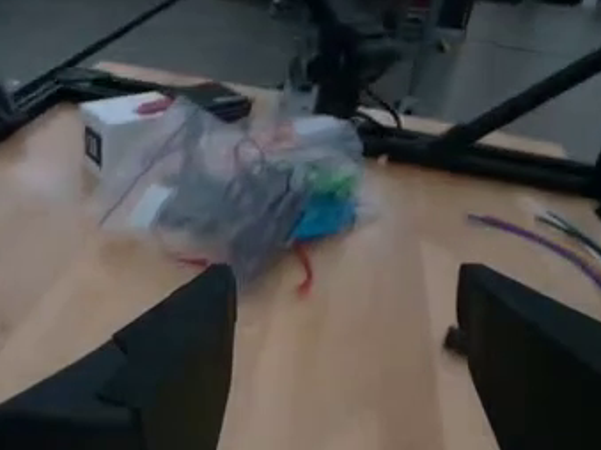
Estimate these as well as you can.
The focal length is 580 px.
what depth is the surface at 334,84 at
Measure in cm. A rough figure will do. 70 cm
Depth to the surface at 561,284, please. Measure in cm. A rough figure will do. 56 cm
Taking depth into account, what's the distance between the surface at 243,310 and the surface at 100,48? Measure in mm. 2872 mm
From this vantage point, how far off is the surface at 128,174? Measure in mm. 580 mm
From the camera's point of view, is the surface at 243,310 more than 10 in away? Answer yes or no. Yes
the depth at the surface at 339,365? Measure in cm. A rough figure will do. 43 cm
